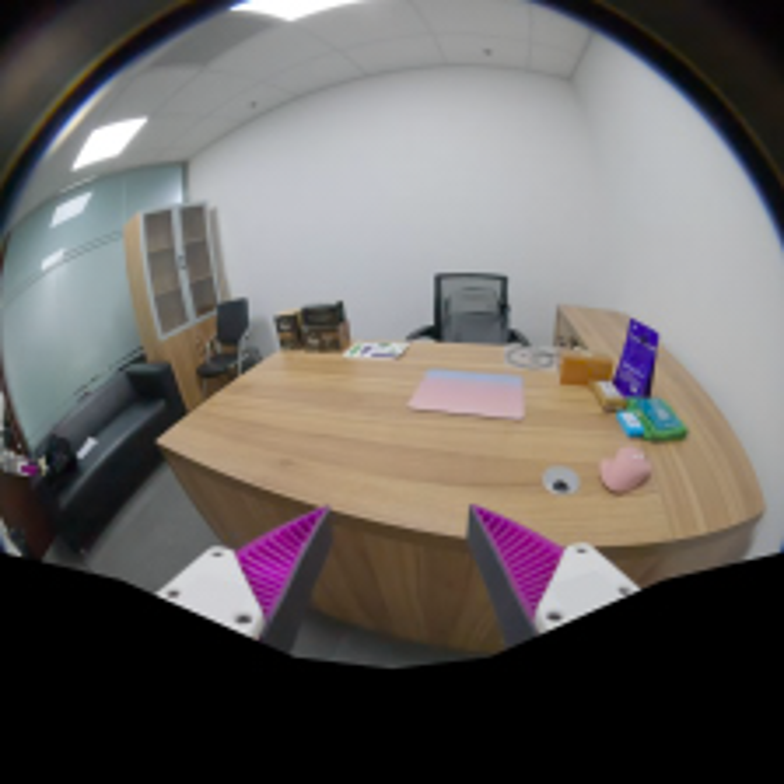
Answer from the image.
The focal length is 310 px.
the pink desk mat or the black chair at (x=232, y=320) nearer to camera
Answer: The pink desk mat
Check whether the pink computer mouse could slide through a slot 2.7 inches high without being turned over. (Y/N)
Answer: Y
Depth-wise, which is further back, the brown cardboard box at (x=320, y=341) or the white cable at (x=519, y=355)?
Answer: The brown cardboard box
